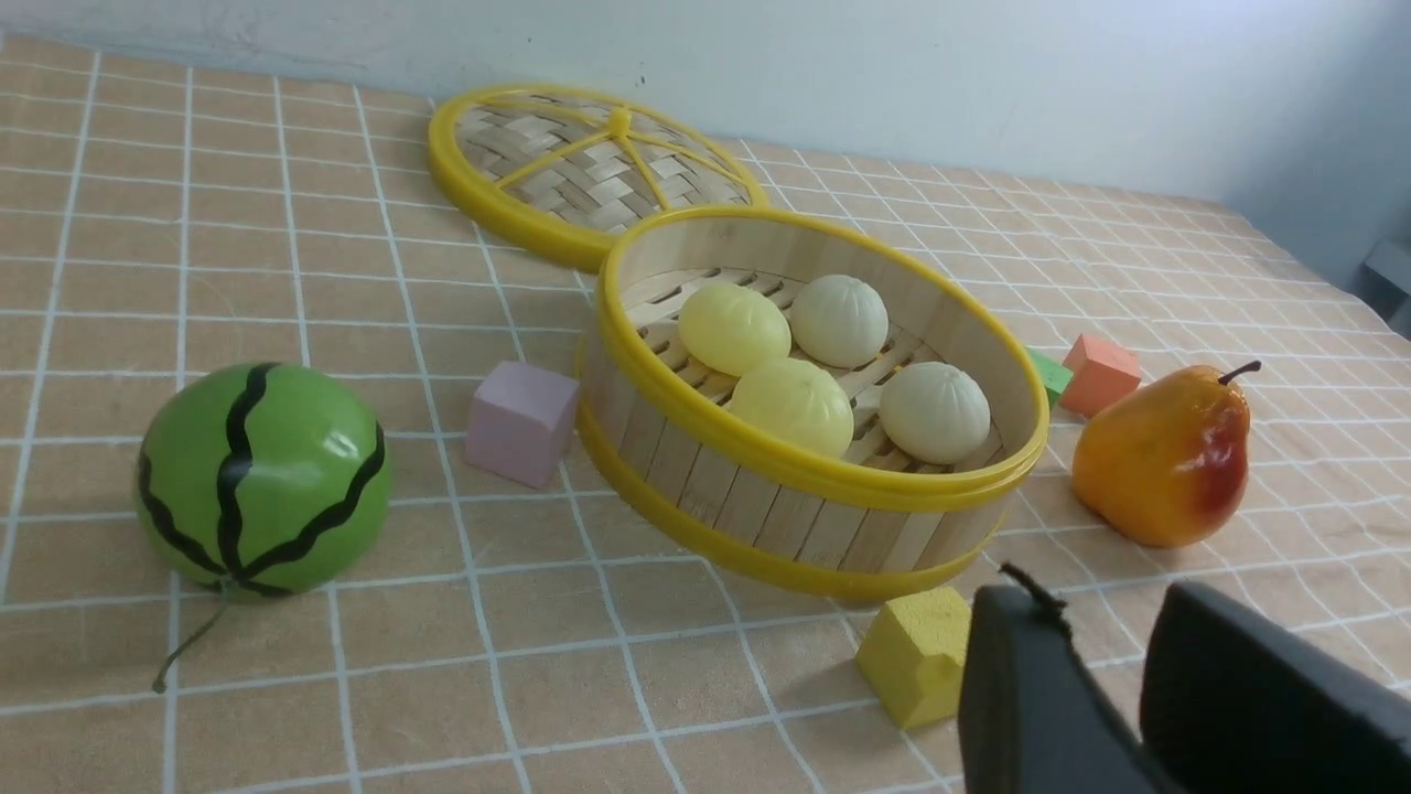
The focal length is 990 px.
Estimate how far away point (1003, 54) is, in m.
0.822
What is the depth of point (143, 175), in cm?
50.8
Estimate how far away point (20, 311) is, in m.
0.407
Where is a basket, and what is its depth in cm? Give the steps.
Location: (860, 527)
Edge pixels: (595, 295), (1004, 511)
Size in the image = √((1004 - 595)² + (511 - 295)²) = 463 px
Physical size ≈ 19.7 cm
Depth = focal length × physical size / size in the image = 990 × 19.7 / 463 = 42.1 cm
